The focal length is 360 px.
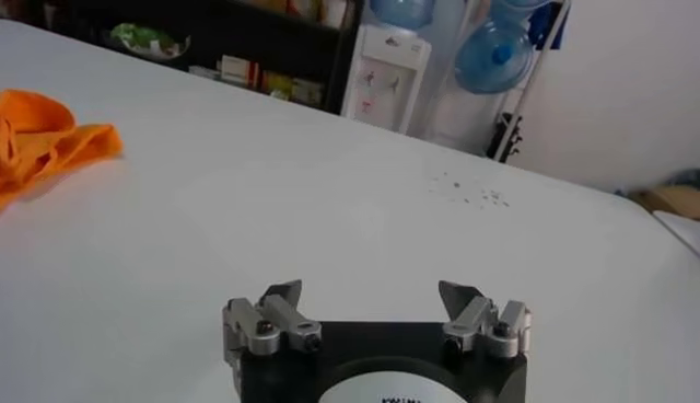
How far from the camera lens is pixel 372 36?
1.384 meters

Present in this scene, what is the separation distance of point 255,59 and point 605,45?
163.1 cm

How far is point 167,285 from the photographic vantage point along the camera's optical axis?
9.75 inches

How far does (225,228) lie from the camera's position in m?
0.314

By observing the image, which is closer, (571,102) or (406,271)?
(406,271)

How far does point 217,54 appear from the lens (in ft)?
6.068

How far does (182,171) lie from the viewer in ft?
1.222

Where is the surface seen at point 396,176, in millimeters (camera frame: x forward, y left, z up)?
(485, -57, 38)

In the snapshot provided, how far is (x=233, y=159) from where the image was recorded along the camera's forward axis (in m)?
0.421

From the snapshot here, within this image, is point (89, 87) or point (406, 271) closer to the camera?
point (406, 271)

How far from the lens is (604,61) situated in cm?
162.3

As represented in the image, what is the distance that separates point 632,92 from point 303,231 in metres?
1.961

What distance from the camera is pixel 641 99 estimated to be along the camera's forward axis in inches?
65.67

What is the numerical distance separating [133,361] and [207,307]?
52 millimetres

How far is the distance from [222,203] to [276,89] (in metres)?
1.558

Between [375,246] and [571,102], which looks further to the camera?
[571,102]

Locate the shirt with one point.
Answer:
(44, 137)

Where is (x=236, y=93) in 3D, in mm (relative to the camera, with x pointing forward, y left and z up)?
(619, 201, 191)
